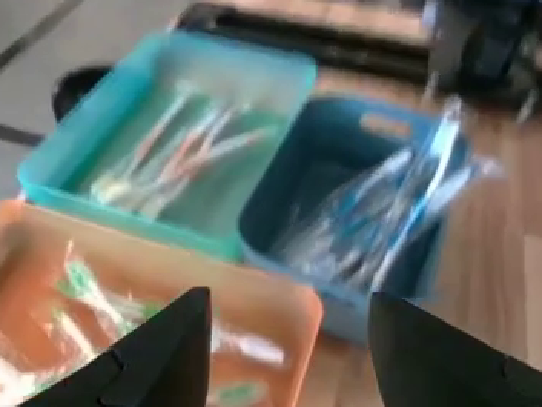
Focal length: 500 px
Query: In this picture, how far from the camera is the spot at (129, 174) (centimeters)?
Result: 44.8cm
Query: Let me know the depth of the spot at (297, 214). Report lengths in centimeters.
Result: 45.1cm
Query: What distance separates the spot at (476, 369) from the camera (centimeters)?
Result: 7.0cm
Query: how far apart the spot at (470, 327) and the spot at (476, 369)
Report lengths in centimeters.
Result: 35.2cm
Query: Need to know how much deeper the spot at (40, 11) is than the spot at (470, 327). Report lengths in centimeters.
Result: 211.5cm
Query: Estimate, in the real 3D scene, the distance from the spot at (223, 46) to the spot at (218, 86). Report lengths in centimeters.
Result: 4.6cm
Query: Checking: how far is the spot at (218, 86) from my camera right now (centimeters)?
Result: 56.4cm
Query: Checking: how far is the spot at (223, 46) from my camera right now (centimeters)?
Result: 53.6cm
